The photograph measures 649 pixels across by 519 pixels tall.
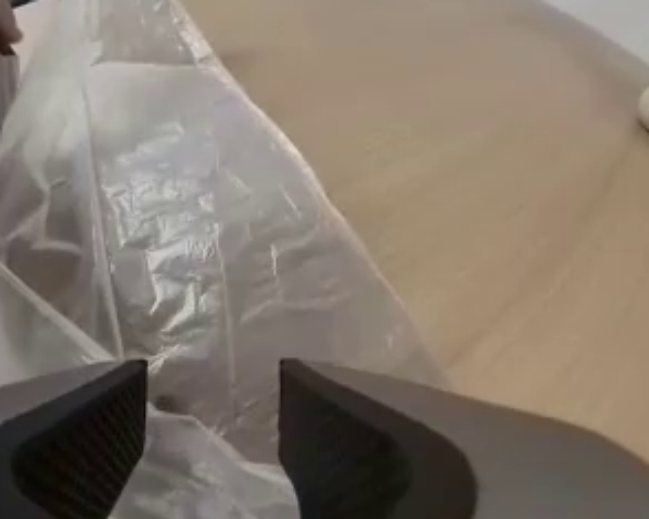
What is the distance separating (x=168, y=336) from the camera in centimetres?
11.4

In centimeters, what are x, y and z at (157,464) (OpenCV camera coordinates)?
(-5.6, 8.0, 10.9)

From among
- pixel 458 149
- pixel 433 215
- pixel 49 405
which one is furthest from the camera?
pixel 458 149

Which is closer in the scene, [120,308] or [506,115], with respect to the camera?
[120,308]

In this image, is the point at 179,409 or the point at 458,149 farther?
the point at 458,149

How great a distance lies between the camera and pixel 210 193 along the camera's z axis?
13.6 centimetres

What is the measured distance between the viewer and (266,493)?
0.344ft

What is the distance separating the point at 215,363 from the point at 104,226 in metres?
0.074

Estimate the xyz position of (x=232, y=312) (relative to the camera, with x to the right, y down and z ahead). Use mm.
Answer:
(-33, 20, 122)

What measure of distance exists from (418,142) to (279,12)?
0.238 m

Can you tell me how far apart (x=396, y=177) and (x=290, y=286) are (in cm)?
9.0

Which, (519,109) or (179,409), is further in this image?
(519,109)

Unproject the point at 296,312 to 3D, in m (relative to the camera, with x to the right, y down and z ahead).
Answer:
(-0.011, 0.021, 0.137)

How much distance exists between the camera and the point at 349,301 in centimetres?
14.2

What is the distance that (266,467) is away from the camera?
0.366 feet

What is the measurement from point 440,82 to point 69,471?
0.311m

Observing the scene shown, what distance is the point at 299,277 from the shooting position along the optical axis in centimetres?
14.1

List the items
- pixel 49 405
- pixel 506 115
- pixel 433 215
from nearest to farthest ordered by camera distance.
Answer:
1. pixel 49 405
2. pixel 433 215
3. pixel 506 115

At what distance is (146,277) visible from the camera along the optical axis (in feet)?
0.387

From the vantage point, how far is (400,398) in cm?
8.1

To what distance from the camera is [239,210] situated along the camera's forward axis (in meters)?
0.136

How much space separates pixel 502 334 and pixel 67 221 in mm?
198

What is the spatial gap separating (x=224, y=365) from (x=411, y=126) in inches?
7.11
